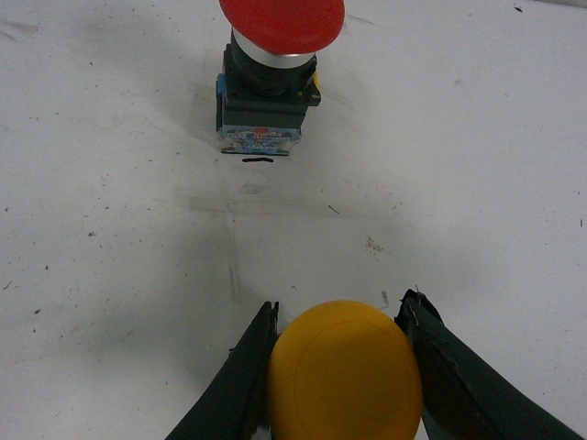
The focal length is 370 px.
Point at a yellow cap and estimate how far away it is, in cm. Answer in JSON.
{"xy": [343, 378], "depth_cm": 7.7}
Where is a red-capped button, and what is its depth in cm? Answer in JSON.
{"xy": [282, 27], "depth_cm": 10.6}
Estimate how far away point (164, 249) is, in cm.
15.1
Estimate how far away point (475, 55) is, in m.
0.23
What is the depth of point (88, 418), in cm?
12.8
